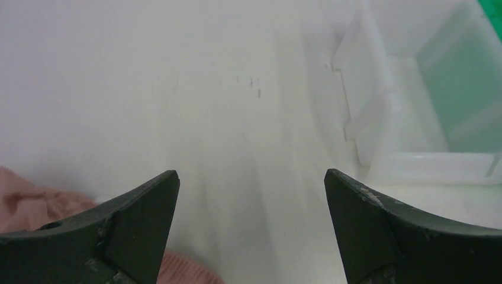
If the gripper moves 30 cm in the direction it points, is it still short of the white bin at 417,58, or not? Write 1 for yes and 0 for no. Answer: 0
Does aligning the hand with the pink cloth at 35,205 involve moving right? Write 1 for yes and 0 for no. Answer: 0
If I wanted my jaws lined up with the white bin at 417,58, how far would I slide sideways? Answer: Looks like 0.201 m to the right.
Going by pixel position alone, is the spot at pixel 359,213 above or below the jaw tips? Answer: In the picture, the spot at pixel 359,213 is below the jaw tips.
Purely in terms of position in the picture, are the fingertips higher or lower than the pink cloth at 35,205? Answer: The fingertips are higher in the picture.
